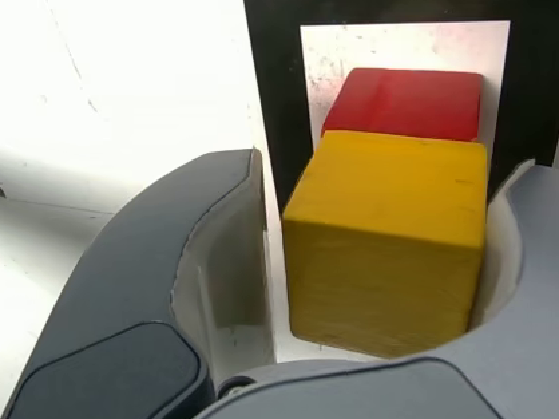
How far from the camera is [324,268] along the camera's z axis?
0.11 meters

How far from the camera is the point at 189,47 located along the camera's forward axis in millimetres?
184

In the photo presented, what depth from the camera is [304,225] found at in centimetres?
10.7

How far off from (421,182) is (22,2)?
17.0cm

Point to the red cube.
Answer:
[408, 103]

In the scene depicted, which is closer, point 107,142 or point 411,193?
point 411,193

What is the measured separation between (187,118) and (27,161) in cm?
10.3

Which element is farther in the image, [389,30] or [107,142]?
[107,142]

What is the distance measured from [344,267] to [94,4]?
14.1 cm

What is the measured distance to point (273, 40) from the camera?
17.3 cm

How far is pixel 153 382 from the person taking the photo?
6.7cm

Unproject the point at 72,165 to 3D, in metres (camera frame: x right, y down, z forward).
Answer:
(-0.099, -0.021, 0.245)

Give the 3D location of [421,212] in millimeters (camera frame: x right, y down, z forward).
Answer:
(28, 0, 105)

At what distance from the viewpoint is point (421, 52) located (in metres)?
0.16

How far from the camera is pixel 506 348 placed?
0.208 feet

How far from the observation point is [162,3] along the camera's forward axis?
176mm

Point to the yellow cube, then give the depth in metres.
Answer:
[388,240], 0.102 metres

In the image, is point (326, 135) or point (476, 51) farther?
point (476, 51)

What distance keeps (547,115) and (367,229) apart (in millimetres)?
93
